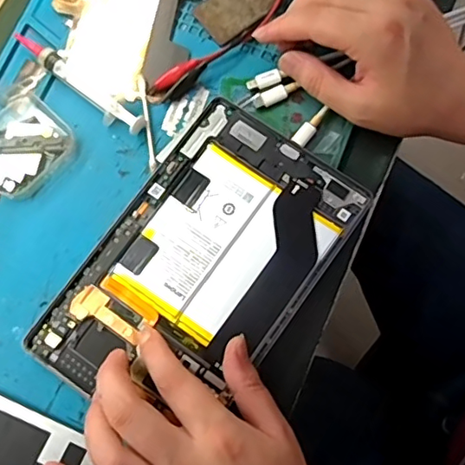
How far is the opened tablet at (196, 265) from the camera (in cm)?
34.5
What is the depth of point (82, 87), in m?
0.36
